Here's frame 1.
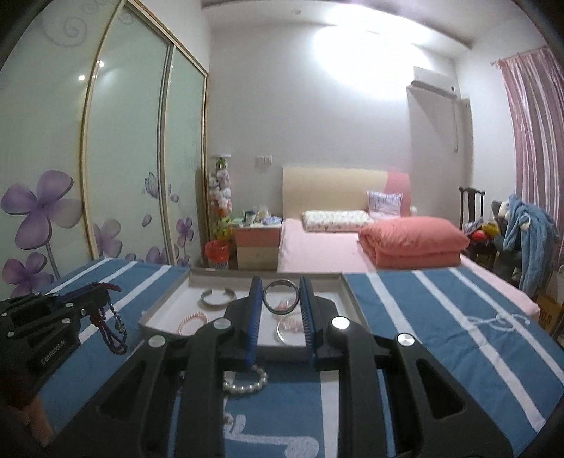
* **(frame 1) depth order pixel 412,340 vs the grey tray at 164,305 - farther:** The grey tray at 164,305
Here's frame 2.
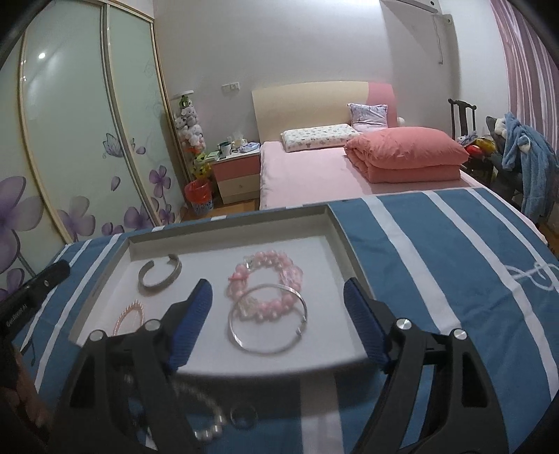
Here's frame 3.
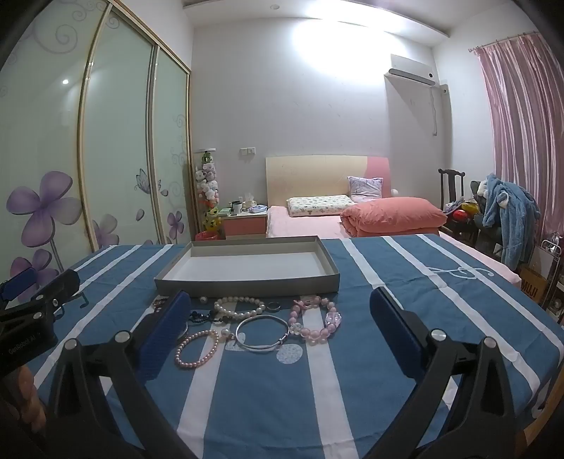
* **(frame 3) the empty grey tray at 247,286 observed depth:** 0.33 m
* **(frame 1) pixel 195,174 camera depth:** 2.07 m
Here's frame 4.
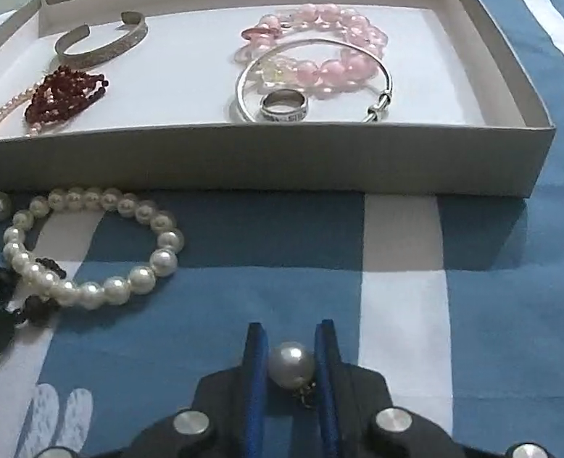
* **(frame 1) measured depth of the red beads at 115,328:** 0.25 m
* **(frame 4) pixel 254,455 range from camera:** 0.07 m
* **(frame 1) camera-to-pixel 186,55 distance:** 1.42 m
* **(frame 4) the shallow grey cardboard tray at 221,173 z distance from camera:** 0.16 m
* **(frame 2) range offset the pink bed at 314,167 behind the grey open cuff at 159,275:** 1.05 m
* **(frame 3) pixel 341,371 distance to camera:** 0.19 m
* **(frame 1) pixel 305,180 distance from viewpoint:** 2.22 m
